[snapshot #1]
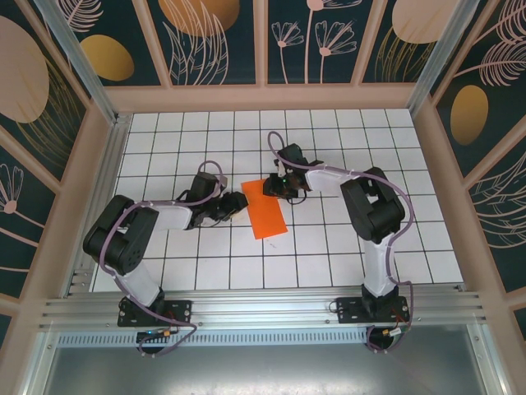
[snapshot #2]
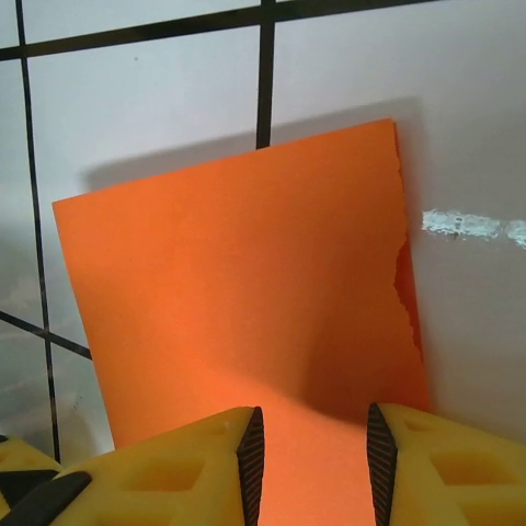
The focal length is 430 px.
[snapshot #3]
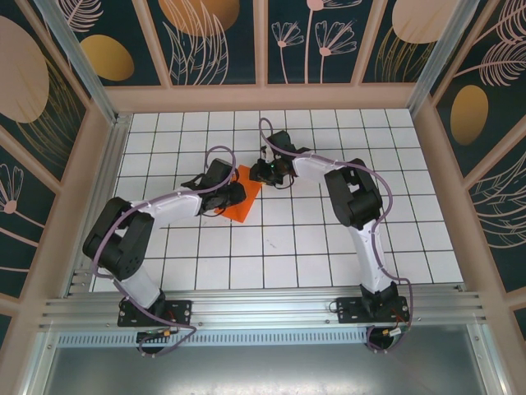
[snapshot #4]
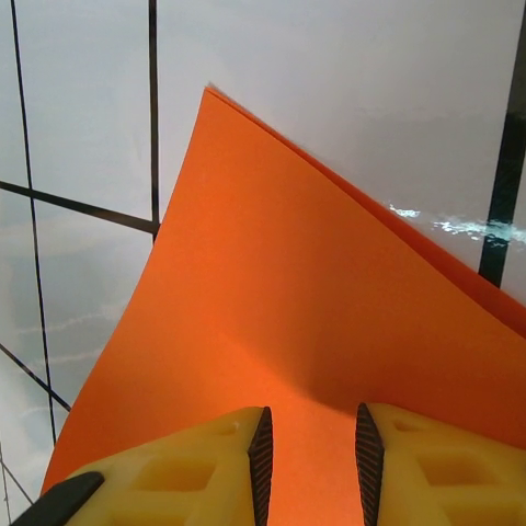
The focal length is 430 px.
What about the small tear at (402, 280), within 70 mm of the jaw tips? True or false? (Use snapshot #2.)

True

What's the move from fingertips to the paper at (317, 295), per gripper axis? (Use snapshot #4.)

Right 0 mm; up 24 mm; forward 16 mm

